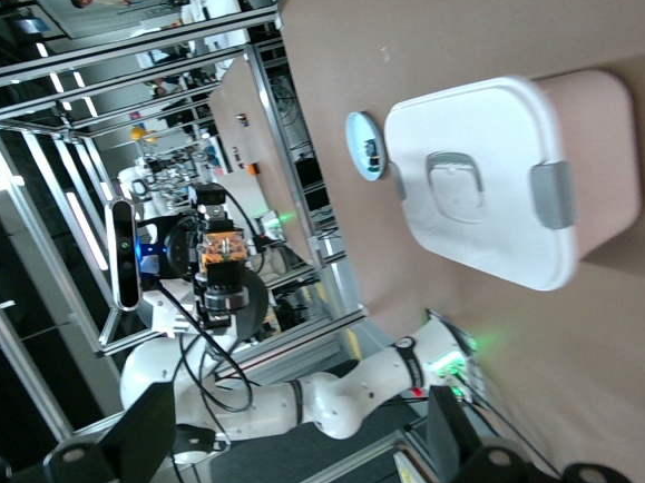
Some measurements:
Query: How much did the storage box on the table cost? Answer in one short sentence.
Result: I can't tell the box's price from the photo.
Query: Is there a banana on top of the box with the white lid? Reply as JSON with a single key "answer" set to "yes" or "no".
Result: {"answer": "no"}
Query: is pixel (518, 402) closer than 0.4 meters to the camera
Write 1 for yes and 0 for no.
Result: 0
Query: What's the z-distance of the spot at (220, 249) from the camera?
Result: The distance from the camera to the spot at (220, 249) is 0.36 meters.
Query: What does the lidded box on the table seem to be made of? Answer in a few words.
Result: Hard plastic
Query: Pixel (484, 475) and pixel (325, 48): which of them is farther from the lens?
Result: When pixel (484, 475) and pixel (325, 48) are compared by camera distance, the farther is pixel (325, 48).
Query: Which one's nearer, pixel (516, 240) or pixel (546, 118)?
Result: Comparing pixel (516, 240) with pixel (546, 118), the nearer to the camera is pixel (546, 118).
